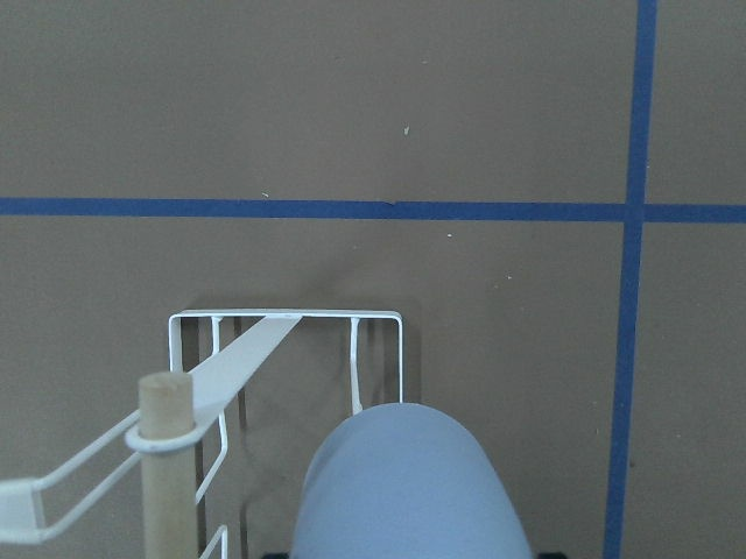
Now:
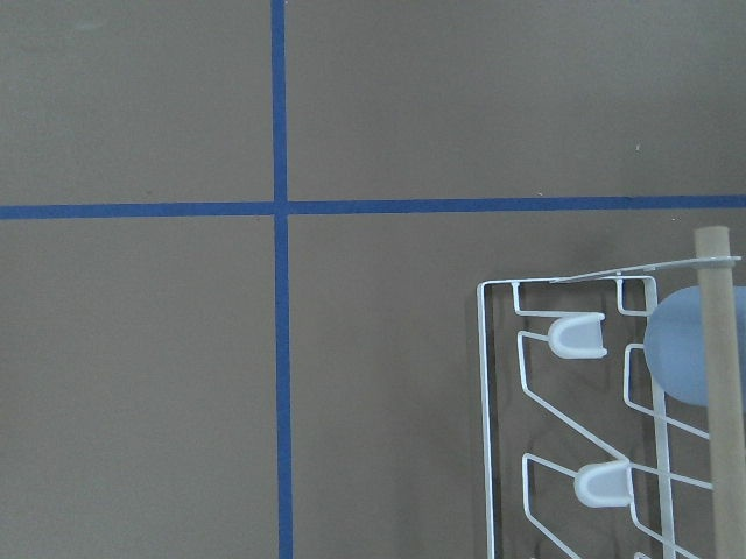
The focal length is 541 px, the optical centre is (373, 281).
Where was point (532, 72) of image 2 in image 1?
[260, 18]
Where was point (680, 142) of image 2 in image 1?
[468, 125]
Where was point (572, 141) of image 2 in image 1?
[314, 121]
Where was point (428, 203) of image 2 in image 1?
[117, 203]
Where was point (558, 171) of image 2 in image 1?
[292, 164]
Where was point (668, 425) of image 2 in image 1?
hidden
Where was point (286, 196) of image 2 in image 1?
out of view
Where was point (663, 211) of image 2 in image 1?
[435, 223]
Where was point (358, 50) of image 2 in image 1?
out of view
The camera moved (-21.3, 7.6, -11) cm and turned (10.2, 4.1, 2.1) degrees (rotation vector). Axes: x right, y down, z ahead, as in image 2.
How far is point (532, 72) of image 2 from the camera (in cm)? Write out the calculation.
Match in image 1: (260, 18)
Lens distortion: small
With the camera's turn undone = (260, 18) rotated by (-10.2, -4.1, -2.1) degrees = (220, 130)
Parallax in x = 220 - 532 = -312 px
Pixels from centre = 220 - 373 = -153 px
Depth = (focal length * move right - pixels from centre * move ahead) / parallax = (541 * (-21.3) - (-153) * (-11)) / (-312) = (-11523.3 - 1683) / (-312) = -13206.3 / (-312) = 42.3 cm
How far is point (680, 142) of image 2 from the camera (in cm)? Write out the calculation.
Match in image 1: (468, 125)
Lens distortion: small
With the camera's turn undone = (468, 125) rotated by (-10.2, -4.1, -2.1) degrees = (422, 224)
Parallax in x = 422 - 680 = -258 px
Pixels from centre = 422 - 373 = 49 px
Depth = (focal length * move right - pixels from centre * move ahead) / parallax = (541 * (-21.3) - 49 * (-11)) / (-258) = (-11523.3 - (-539)) / (-258) = -10984.3 / (-258) = 42.6 cm
